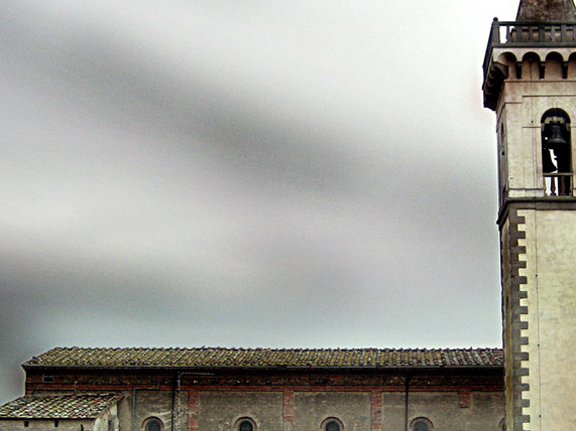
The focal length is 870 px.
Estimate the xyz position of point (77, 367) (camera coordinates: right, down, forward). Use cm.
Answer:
(-681, 494, 2881)

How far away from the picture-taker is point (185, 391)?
2849 centimetres

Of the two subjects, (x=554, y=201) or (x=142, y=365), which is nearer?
(x=554, y=201)

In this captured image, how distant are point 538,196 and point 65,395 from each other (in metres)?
16.1

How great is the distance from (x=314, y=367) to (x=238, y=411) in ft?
9.47

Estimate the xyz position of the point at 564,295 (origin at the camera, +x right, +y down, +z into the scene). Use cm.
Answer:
(729, 211, 2250)

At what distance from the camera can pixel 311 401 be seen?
1097 inches

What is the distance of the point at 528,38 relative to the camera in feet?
78.5

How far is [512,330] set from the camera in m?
22.5

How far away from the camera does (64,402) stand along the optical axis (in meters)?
27.3

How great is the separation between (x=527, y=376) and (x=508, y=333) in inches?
56.5

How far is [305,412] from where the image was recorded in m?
27.8

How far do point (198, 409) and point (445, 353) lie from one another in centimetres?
825

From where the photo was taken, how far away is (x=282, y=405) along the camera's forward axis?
27932mm

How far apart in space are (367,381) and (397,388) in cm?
99

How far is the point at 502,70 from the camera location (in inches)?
943

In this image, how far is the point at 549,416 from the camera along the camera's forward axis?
71.7 feet

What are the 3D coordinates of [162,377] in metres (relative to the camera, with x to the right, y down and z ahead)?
(-4.04, 5.26, 28.59)

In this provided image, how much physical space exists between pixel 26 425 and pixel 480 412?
539 inches

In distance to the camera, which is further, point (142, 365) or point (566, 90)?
point (142, 365)

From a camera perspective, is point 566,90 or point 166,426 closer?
point 566,90
